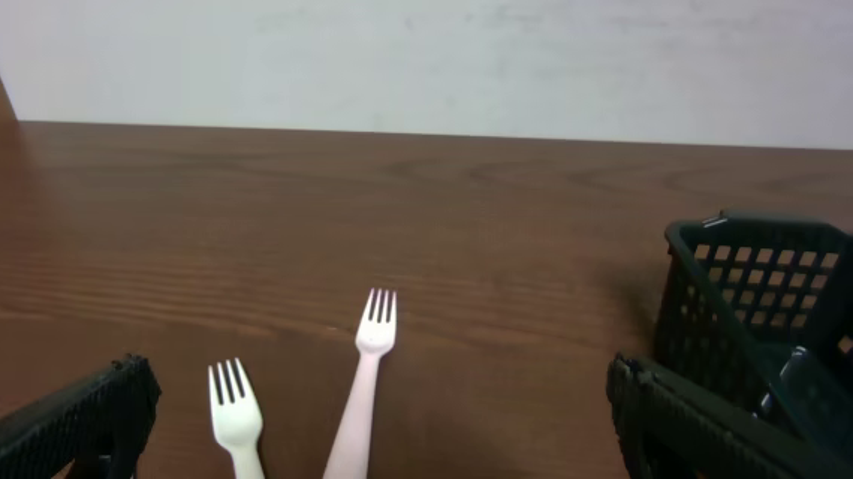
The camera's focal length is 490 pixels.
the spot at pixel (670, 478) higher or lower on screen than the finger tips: lower
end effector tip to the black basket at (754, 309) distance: 32.0 cm
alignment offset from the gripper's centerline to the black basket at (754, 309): 23.9 cm right, 11.8 cm down
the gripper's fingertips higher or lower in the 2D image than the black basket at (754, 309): lower
